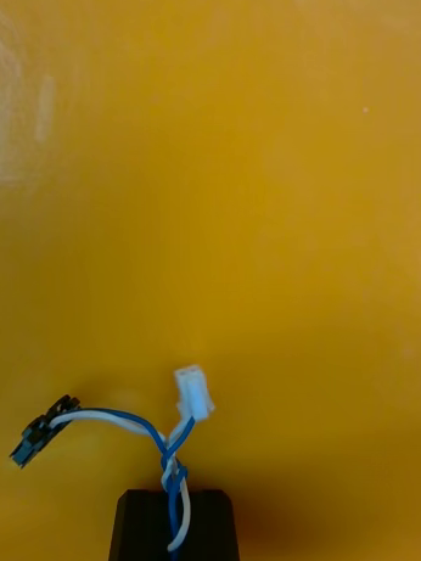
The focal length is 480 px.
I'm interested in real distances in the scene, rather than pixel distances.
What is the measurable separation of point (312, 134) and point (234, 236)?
0.019 meters

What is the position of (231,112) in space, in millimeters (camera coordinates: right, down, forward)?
(3, -23, 67)

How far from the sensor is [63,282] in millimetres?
79

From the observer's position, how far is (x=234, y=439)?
94 mm

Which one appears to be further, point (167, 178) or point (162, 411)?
point (162, 411)

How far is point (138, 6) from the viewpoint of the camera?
6.1 centimetres

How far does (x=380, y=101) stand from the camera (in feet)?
0.216

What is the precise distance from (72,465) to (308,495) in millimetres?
49

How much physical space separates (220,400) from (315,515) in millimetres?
37

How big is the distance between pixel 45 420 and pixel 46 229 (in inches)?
1.46

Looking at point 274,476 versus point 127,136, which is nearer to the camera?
point 127,136

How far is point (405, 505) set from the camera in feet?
0.332

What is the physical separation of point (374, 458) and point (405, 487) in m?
0.011

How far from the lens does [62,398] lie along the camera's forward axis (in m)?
0.088

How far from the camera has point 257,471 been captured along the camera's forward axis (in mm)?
98

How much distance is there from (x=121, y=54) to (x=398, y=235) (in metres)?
0.048

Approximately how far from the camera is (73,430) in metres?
0.094

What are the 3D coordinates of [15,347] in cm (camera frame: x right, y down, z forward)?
(-3.6, 1.2, 8.6)

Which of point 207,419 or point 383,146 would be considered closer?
point 383,146

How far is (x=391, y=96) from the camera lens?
2.58 inches

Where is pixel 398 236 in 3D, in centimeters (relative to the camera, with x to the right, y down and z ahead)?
(2.8, -0.7, 7.5)
